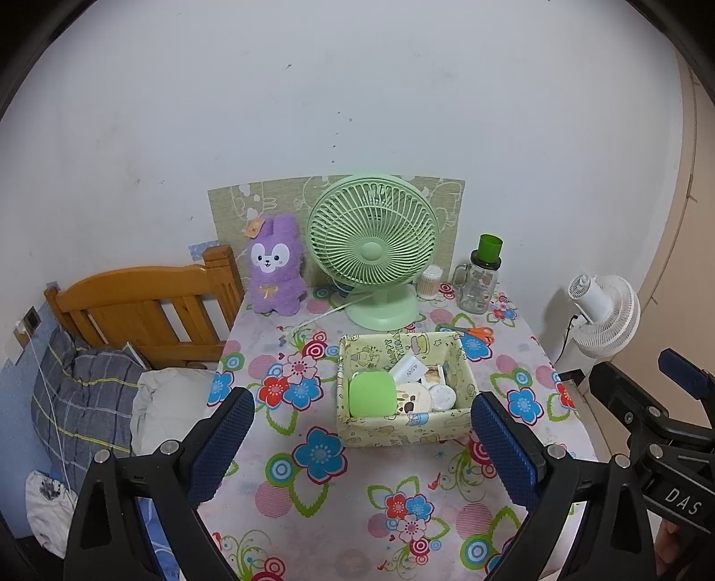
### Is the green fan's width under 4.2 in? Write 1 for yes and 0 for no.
0

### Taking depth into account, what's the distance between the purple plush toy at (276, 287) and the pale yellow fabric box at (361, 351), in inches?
It's about 10.2 in.

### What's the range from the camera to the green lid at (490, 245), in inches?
The depth is 20.8 in.

